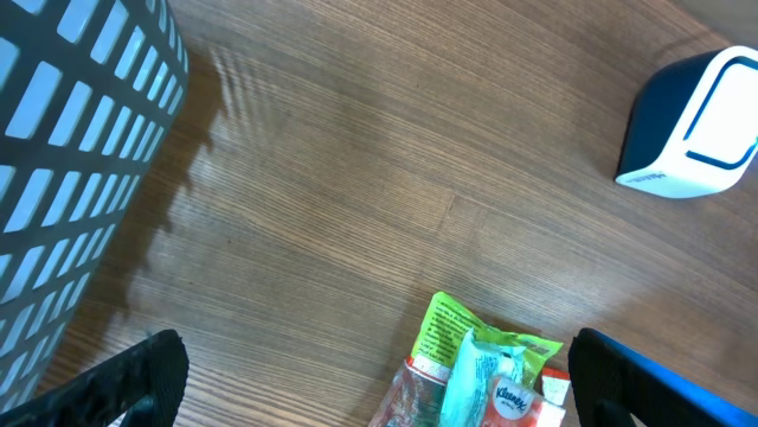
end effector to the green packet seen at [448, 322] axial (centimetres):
18.9
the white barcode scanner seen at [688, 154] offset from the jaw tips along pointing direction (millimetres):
246
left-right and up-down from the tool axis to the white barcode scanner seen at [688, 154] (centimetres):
right: 26.4; down: 2.6
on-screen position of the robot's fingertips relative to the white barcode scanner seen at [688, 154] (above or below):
below
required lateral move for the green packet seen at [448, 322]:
right
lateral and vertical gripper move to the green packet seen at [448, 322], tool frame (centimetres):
right: 5.9; down: 15.9
